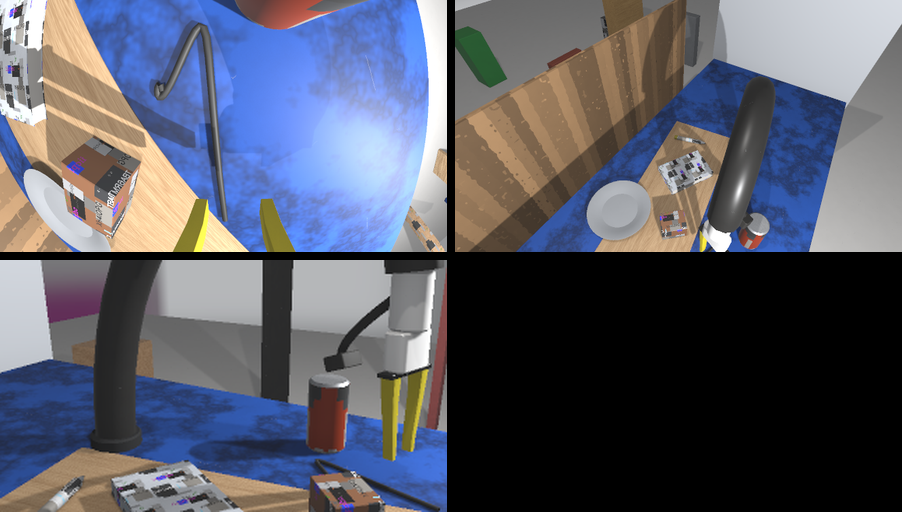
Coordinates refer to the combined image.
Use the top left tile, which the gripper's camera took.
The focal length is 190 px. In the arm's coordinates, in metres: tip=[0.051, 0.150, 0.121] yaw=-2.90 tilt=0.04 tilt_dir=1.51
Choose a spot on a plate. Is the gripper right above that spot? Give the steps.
Plate: at (59, 217)
Spot straight below the gripper: (234, 167)
Offset right in the image ≈ -0.333 m
Offset up in the image ≈ -0.141 m
Image right, in the arm's axes = (cos(yaw), sin(yaw)) = (cos(-2.90), sin(-2.90)) = (-0.971, -0.239)
Image up, in the arm's axes = (-sin(yaw), cos(yaw)) = (0.239, -0.971)
Move = offset right × image right + offset up × image up = -0.333 × (-0.971, -0.239) + (-0.141) × (0.239, -0.971) = (0.290, 0.216) m
New position = tip + move = (0.051, 0.150) + (0.290, 0.216) = (0.341, 0.366) m
Length of the move = √(0.290² + 0.216²) = 0.362 m
Lined up (within 0.02 m)? 0.362 ≥ 0.02, so no
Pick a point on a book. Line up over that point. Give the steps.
Book: at (32, 61)
Spot straight below the gripper: (234, 167)
Offset right in the image ≈ -0.226 m
Offset up in the image ≈ 0.128 m
Image right, in the arm's axes = (cos(yaw), sin(yaw)) = (cos(-2.90), sin(-2.90)) = (-0.971, -0.239)
Image up, in the arm's axes = (-sin(yaw), cos(yaw)) = (0.239, -0.971)
Move = offset right × image right + offset up × image up = -0.226 × (-0.971, -0.239) + 0.128 × (0.239, -0.971) = (0.250, -0.070) m
New position = tip + move = (0.051, 0.150) + (0.250, -0.070) = (0.301, 0.080) m
Length of the move = √(0.250² + (-0.070)²) = 0.260 m
Lined up before the move (within 0.02 m)? 0.260 ≥ 0.02, so no
